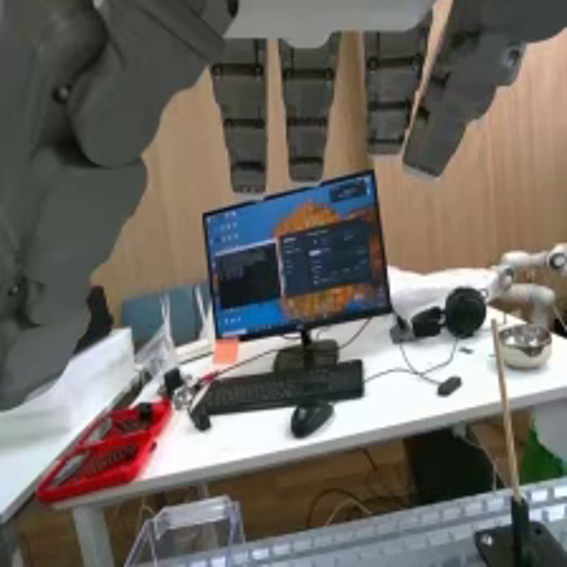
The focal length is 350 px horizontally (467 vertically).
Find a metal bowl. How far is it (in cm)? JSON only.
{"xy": [522, 345], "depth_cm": 76.0}
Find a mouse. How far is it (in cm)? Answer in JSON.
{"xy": [307, 418], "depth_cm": 72.2}
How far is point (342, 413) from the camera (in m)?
0.764
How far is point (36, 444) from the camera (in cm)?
94.8
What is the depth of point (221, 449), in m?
0.743
